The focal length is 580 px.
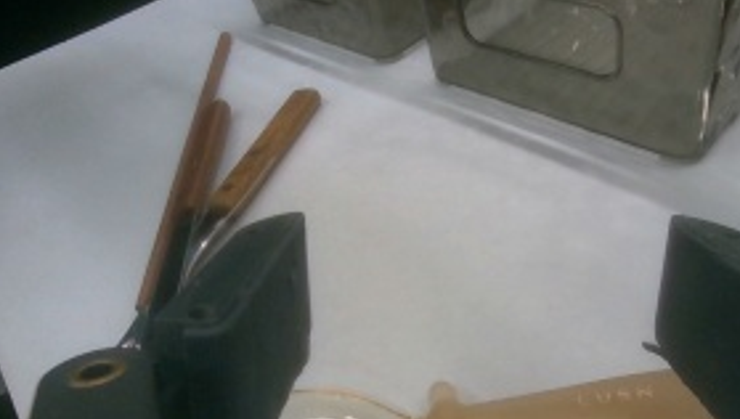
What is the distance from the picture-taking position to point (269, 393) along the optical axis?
0.262ft

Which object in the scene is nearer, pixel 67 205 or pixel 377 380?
pixel 377 380

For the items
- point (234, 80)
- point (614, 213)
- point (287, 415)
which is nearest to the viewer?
point (287, 415)

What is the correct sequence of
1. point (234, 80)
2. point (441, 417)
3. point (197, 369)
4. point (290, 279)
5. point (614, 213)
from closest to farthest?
point (197, 369) < point (290, 279) < point (441, 417) < point (614, 213) < point (234, 80)

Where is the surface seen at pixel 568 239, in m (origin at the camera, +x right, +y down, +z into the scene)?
(0.076, 0.012, 0.213)

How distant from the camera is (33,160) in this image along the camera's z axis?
365 mm

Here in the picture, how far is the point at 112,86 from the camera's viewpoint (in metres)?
0.415

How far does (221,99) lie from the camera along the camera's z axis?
344 millimetres

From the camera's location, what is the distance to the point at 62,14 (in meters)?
0.860

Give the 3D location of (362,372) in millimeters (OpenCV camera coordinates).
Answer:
(-2, 55, 196)

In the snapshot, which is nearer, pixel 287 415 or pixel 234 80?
pixel 287 415

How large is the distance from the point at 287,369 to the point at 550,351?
119 mm

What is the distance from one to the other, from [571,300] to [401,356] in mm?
61

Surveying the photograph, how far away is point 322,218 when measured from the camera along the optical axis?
259 millimetres

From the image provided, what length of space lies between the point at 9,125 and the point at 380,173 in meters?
0.281

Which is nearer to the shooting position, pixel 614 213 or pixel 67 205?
pixel 614 213

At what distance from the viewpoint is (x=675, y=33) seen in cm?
19.2

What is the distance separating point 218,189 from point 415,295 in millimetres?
113

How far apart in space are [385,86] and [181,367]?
27.6 centimetres

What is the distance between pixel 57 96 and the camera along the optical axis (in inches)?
16.68

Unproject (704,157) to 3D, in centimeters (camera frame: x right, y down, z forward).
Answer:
(13.8, -2.1, 22.4)

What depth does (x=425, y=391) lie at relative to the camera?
18.4cm

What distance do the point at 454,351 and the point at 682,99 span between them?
5.01 inches
